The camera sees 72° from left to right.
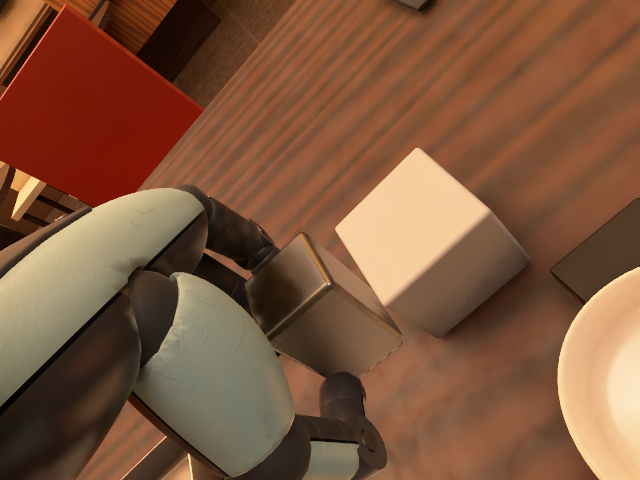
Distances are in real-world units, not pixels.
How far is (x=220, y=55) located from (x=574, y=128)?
341.3 centimetres

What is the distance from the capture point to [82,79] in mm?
1185

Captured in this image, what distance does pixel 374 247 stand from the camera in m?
0.278

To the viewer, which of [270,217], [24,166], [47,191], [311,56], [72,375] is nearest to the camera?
[72,375]

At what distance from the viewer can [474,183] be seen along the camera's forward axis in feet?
1.105

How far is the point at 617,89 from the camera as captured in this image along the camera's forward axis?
295 millimetres

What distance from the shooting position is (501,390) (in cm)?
26.0

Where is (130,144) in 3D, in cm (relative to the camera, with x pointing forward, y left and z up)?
(133.0, 56.8, 28.6)

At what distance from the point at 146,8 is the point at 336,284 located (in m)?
3.722

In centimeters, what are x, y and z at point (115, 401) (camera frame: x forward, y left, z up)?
(6.3, 2.9, -2.3)

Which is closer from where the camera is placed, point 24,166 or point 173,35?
point 24,166

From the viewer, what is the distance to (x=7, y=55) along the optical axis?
3.822 meters

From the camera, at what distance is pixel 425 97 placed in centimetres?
41.5

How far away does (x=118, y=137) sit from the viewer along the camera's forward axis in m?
1.306

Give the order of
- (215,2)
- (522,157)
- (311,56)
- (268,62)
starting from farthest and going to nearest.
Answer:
(215,2), (268,62), (311,56), (522,157)

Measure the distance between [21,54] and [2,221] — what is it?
2034 mm

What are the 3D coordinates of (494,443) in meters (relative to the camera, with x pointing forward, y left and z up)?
(0.250, -0.098, -0.115)

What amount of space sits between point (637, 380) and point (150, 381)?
0.232 m

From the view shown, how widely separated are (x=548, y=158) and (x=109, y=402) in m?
0.317

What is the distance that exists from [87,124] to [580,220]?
1.317 m

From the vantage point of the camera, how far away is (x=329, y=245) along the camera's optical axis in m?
0.413

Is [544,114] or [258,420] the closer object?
[258,420]

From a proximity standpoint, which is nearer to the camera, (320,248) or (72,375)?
(72,375)
